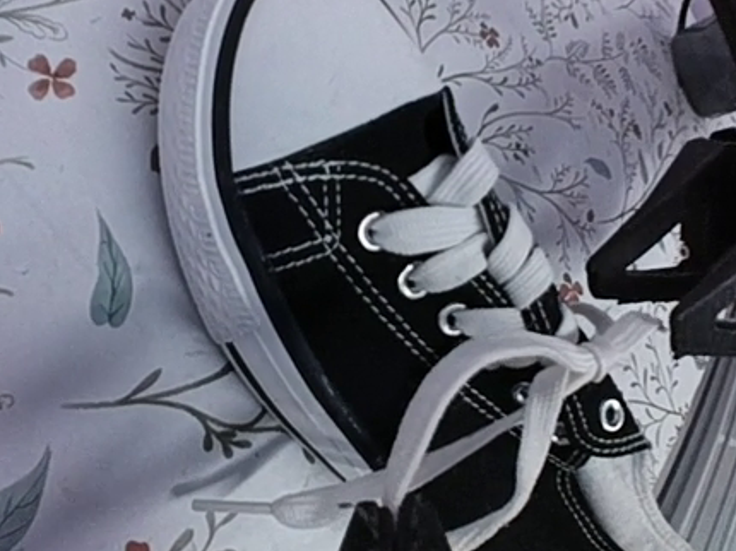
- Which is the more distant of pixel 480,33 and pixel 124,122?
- Pixel 480,33.
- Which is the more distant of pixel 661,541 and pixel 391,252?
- Pixel 661,541.
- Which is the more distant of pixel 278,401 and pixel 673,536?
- Pixel 673,536.
